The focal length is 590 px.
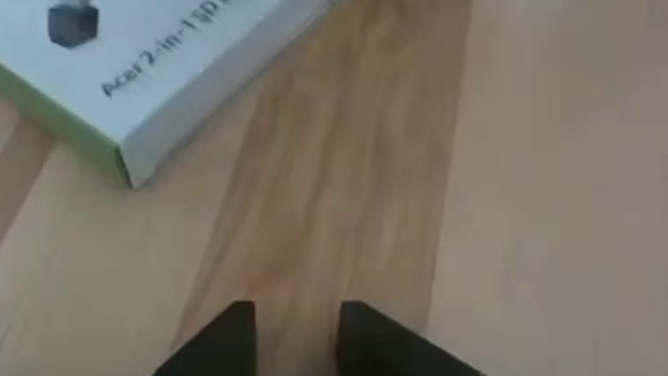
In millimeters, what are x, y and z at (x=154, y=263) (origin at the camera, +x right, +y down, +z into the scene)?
(-33, 14, 106)

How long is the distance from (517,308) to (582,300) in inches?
0.43

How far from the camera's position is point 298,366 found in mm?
96

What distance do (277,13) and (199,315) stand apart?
0.071 m

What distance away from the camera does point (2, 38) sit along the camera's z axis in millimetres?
123

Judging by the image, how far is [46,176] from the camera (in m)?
0.115

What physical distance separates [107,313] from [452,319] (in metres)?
0.059

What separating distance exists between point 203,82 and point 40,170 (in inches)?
1.52

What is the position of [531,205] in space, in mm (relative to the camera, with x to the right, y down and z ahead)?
(36, 3, 114)

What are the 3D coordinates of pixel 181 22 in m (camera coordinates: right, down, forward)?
(-0.034, -0.037, 0.130)

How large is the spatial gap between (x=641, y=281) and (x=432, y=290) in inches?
1.39

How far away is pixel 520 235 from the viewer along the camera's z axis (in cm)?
11.1

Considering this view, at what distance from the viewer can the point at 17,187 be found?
112mm

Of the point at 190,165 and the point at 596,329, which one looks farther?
the point at 190,165

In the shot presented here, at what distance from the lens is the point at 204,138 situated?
0.127 m

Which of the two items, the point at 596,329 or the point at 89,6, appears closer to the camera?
the point at 596,329

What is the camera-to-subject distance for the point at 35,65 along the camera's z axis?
0.119 metres

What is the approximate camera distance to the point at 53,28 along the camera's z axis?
12.6cm

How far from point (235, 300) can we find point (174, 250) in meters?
0.016

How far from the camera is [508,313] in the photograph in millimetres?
102

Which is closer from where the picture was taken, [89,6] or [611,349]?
[611,349]
